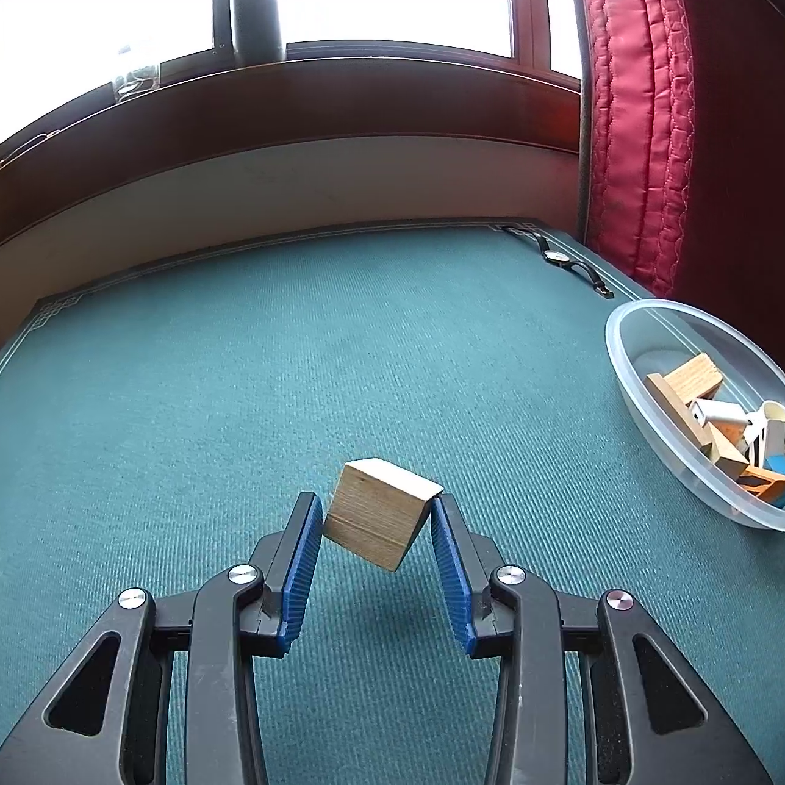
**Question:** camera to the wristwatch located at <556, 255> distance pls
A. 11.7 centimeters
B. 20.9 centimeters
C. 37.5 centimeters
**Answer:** C

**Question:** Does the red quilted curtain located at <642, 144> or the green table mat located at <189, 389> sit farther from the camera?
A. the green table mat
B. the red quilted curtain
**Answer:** B

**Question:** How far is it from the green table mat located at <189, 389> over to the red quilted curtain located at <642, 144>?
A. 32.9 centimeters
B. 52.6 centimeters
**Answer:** B

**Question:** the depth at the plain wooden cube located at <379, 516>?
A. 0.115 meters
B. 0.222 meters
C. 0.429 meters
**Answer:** A

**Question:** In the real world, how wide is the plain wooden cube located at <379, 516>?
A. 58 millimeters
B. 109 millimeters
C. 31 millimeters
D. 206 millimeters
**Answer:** C

